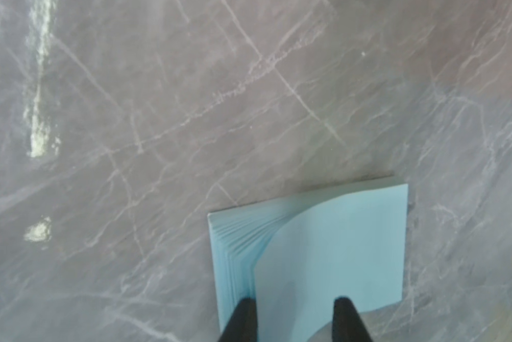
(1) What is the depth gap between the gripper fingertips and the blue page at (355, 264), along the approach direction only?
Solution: Moving straight along its axis, the tool tip reaches the level of the blue page at (355, 264) after 3.4 centimeters.
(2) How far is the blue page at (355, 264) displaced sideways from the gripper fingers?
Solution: The left/right displacement of the blue page at (355, 264) relative to the tool tip is 2.2 centimeters to the right.
